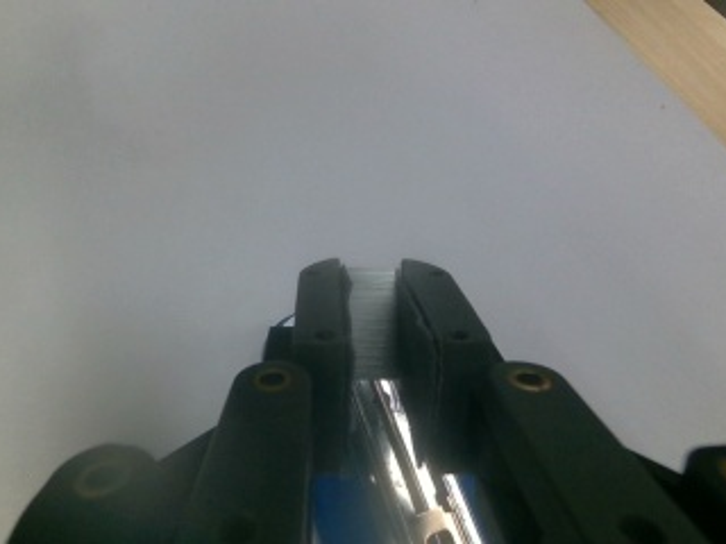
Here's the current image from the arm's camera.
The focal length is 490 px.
1. Of the two, the thin pale strip at 373,311 and the surface at 380,218, which is closest to the camera?
the thin pale strip at 373,311
2. Estimate the distance between the camera and the surface at 611,78. A rough figure will do.
25 cm
3. If I drew a straight line from the thin pale strip at 373,311 to the surface at 611,78, how long would it be? A rough figure will do.
22 cm
4. depth of the surface at 427,37
A rough figure will do.
26 cm
5. What's the z-distance of the surface at 82,66 from the camera? A rough figure will do.
23 cm
6. Camera-to-surface at 57,35 range? A rough figure will do.
24 cm
